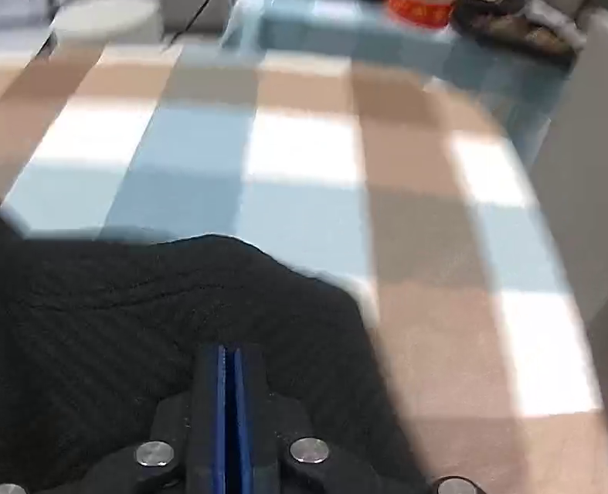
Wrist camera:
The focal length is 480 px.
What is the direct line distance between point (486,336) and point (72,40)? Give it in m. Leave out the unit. 1.171
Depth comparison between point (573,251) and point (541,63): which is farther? point (541,63)
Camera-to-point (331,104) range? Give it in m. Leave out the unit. 0.332
